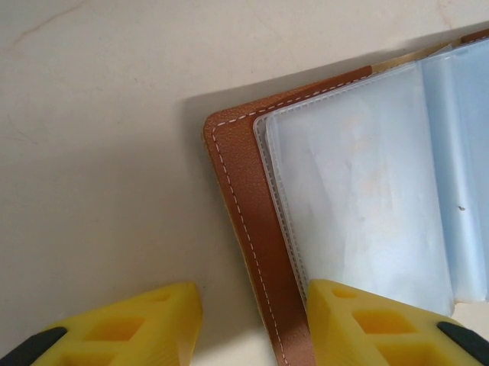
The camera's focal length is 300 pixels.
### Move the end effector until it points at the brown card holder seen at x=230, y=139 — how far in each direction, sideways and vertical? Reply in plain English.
To point right at the brown card holder, I need to shift 0.6 centimetres left and 4.6 centimetres up.

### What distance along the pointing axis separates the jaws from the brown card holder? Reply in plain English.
The approach-axis offset between the TCP and the brown card holder is 1.2 centimetres.

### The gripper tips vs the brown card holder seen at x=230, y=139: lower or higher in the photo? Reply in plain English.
The gripper tips are lower in the photo.

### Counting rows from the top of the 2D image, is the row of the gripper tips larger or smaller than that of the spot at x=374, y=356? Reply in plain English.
The row number is smaller for the gripper tips.

